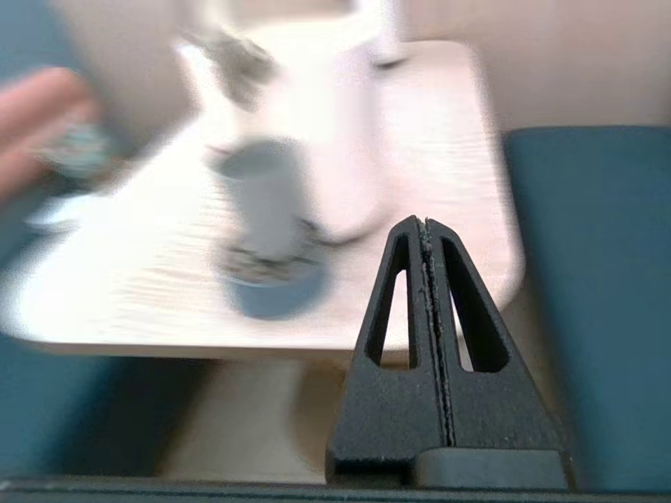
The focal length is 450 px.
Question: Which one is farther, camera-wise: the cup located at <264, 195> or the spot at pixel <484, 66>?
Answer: The spot at pixel <484, 66>.

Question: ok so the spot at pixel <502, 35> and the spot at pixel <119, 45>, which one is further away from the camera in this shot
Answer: The spot at pixel <119, 45>.

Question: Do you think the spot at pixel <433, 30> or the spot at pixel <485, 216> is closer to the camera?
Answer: The spot at pixel <485, 216>.

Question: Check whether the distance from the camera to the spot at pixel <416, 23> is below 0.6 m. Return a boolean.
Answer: False

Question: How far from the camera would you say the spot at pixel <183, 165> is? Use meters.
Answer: 0.85 m.

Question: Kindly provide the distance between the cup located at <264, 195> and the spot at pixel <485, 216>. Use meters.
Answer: 0.30 m.

